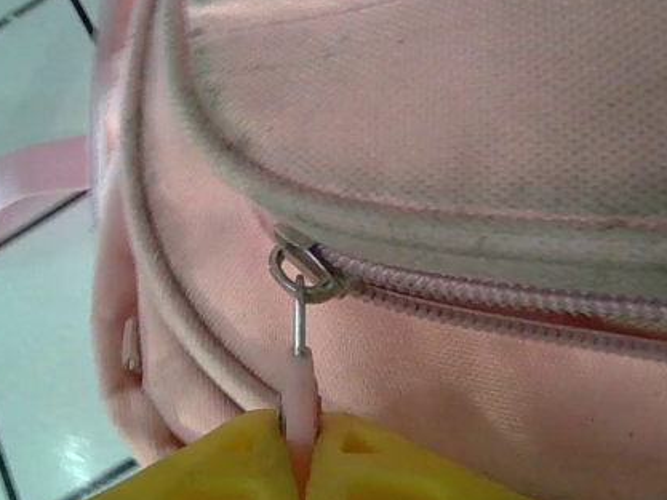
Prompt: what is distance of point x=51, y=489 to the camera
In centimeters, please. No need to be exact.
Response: 21 centimeters

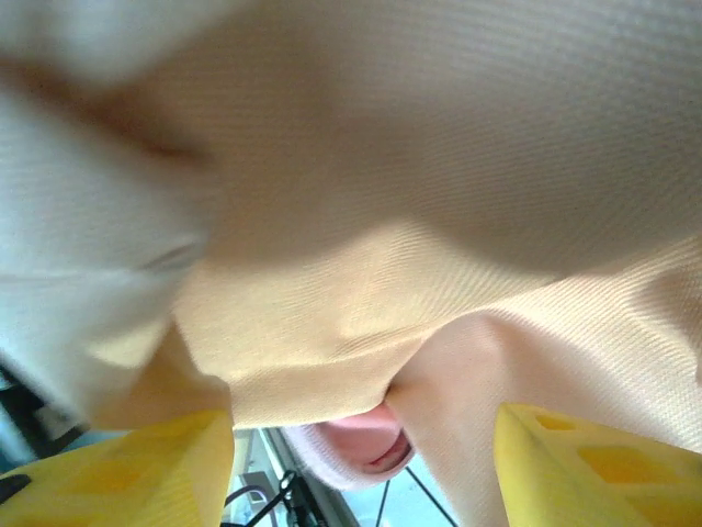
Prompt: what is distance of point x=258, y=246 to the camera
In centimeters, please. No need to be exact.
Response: 8 centimeters

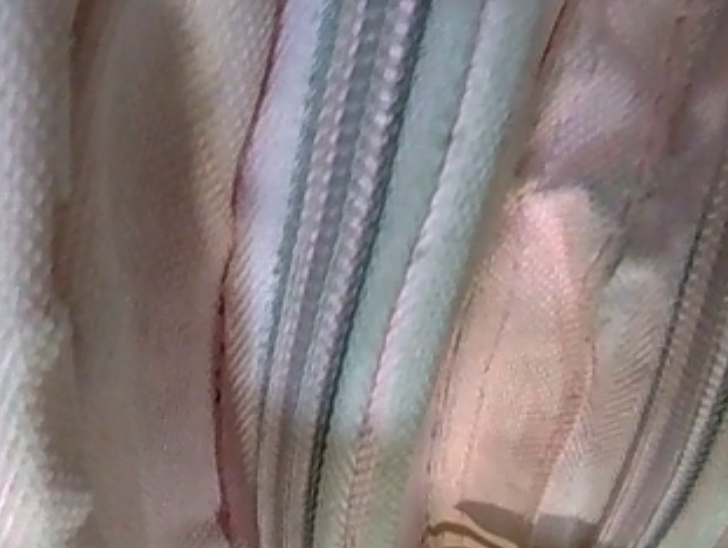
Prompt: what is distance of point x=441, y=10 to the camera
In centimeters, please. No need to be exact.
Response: 9 centimeters

